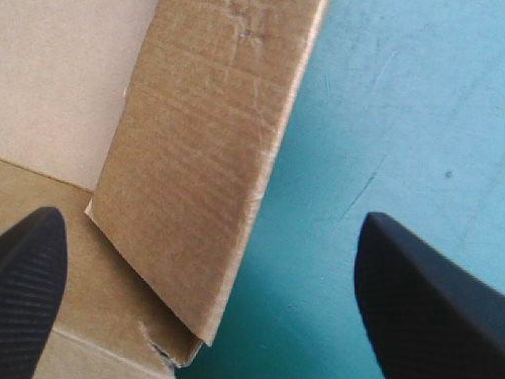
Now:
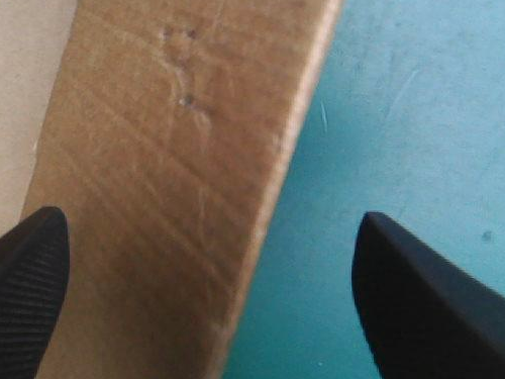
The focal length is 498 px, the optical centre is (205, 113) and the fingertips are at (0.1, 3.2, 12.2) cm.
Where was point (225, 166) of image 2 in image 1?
[271, 63]
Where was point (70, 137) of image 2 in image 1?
[155, 79]
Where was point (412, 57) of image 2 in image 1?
[392, 41]
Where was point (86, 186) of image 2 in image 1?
[169, 105]
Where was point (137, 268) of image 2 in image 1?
[210, 139]
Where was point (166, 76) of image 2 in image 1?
[231, 23]
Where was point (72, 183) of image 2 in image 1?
[157, 106]
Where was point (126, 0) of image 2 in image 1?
out of view
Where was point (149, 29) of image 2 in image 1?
out of view
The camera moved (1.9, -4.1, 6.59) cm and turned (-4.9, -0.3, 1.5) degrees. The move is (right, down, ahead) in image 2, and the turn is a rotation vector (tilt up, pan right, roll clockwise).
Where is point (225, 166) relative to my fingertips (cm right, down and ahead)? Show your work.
Match in image 1: (271, 63)
Lens distortion: small
With the camera's turn undone = (271, 63) rotated by (4.9, 0.3, -1.5) degrees = (273, 18)
Disparity in y = 18 - 166 = -148 px
Pixels from centre = 18 - 113 = -95 px
Depth = (focal length * move down - pixels from centre * move ahead) / disparity = (498 * (-4.1) - (-95) * 6.59) / (-148) = (-2041.8 - (-626.05)) / (-148) = -1415.75 / (-148) = 9.6 cm
Right of the camera = (x - centre x) * depth / focal length = (225 - 205) * 9.6 / 498 = 0.4 cm
Down from the camera = (y - centre y) * depth / focal length = (166 - 113) * 9.6 / 498 = 1.0 cm
Offset = (right, down, depth) - fingertips = (0.4, 1.0, 9.6) - (0.1, 3.2, 12.2) = (0.3, -2.2, -2.6) cm
Between the fingers? no
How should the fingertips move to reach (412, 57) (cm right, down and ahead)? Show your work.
Match in image 1: (392, 41)
Lens distortion: small
With the camera's turn undone = (392, 41) rotated by (4.9, 0.3, -1.5) degrees = (396, -8)
Disparity in y = -8 - 57 = -65 px
Pixels from centre = -8 - 113 = -121 px
Depth = (focal length * move down - pixels from centre * move ahead) / disparity = (498 * (-4.1) - (-121) * 6.59) / (-65) = (-2041.8 - (-797.39)) / (-65) = -1244.41 / (-65) = 19.1 cm
Right of the camera = (x - centre x) * depth / focal length = (412 - 205) * 19.1 / 498 = 7.9 cm
Down from the camera = (y - centre y) * depth / focal length = (57 - 113) * 19.1 / 498 = -2.1 cm
Offset = (right, down, depth) - fingertips = (7.9, -2.1, 19.1) - (0.1, 3.2, 12.2) = (7.8, -5.3, 6.9) cm
Between the fingers? no
